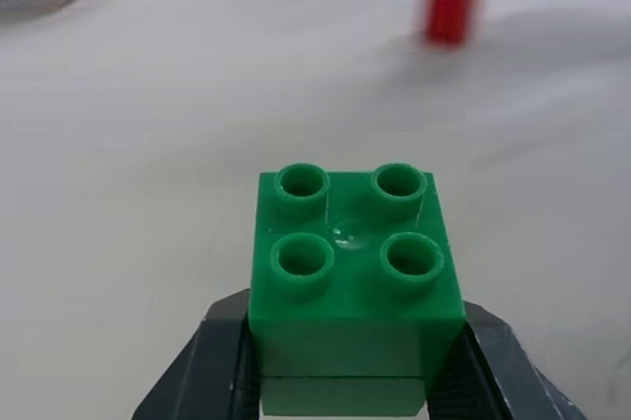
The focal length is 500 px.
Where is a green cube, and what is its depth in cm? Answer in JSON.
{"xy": [356, 310], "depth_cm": 7.4}
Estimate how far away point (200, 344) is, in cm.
7.5
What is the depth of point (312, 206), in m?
0.084
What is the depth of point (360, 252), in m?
0.082
